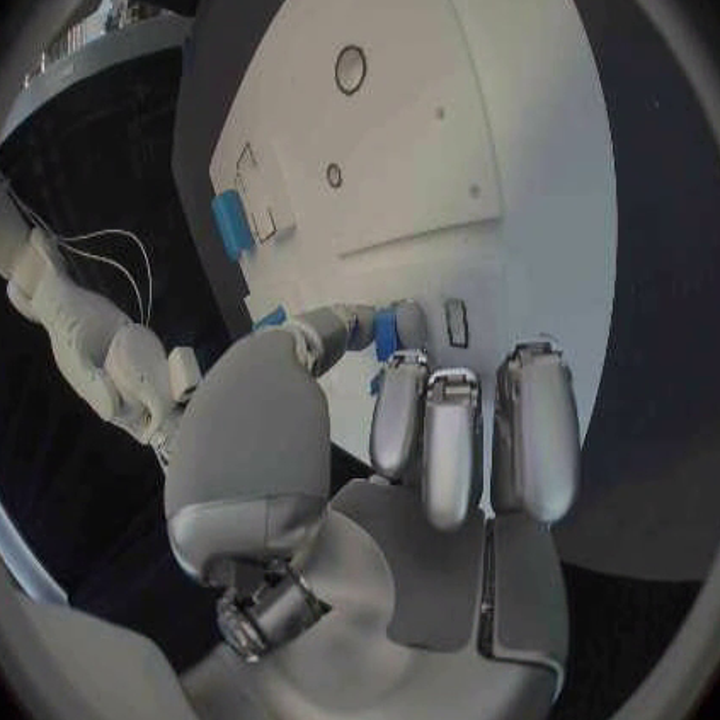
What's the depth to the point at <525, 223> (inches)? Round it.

Approx. 3 inches

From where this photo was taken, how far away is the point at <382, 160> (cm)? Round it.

Approx. 10 centimetres

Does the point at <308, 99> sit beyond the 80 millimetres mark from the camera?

Yes

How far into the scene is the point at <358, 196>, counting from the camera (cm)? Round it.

Approx. 12 centimetres

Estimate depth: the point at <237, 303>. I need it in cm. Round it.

Approx. 39 centimetres

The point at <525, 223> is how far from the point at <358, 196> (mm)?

Approx. 89 millimetres

